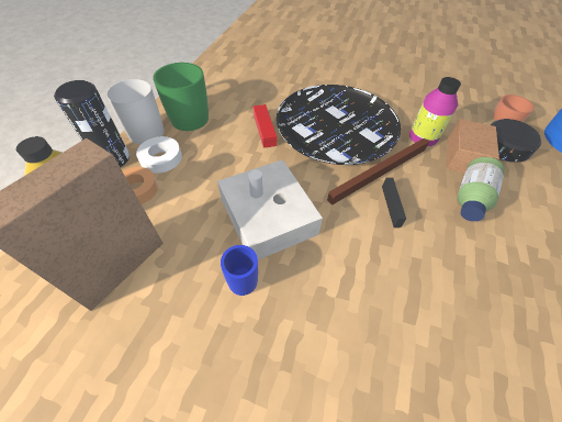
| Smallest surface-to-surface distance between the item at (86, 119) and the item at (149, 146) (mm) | 17 |
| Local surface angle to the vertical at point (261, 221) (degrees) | 90 |
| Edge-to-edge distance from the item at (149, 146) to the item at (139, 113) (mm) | 11 |
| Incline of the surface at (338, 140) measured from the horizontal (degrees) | 0 |
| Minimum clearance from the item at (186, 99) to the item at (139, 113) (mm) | 8 |
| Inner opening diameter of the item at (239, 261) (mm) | 35 |
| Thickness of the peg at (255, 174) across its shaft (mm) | 18 |
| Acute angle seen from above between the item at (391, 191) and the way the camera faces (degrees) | 3 |
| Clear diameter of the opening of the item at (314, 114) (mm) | 227 |
